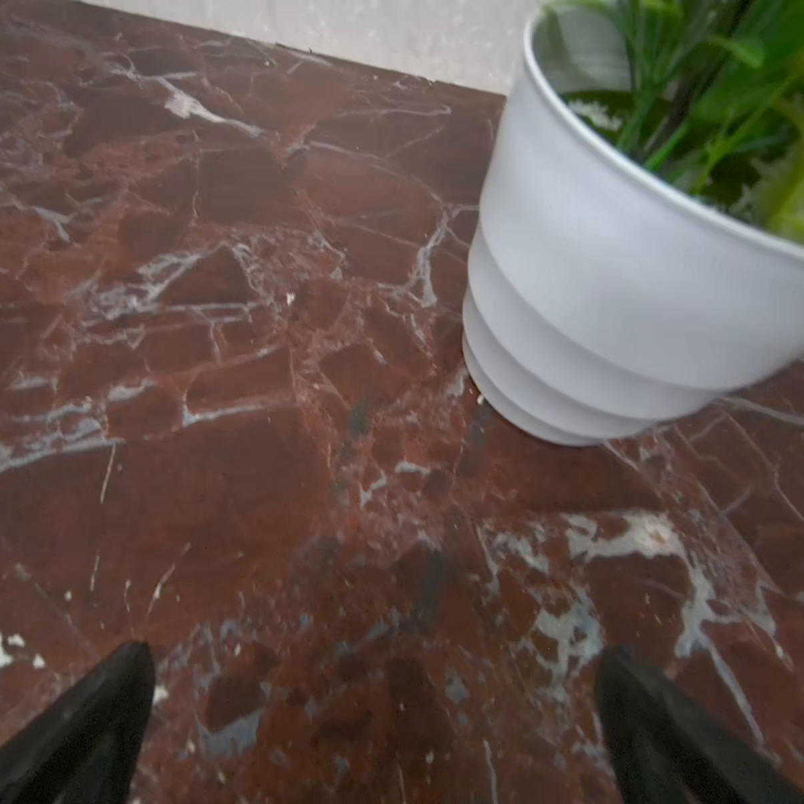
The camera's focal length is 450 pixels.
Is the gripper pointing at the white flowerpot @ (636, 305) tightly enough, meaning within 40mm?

No.

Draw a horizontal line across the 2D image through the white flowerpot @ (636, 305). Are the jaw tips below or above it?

In the 2D image, the jaw tips are below the white flowerpot @ (636, 305).

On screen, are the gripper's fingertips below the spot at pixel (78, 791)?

No.

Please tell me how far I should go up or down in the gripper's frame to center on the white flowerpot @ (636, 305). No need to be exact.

It's 6cm up.

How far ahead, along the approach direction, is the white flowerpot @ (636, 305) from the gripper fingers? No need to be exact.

Looks like 5cm.

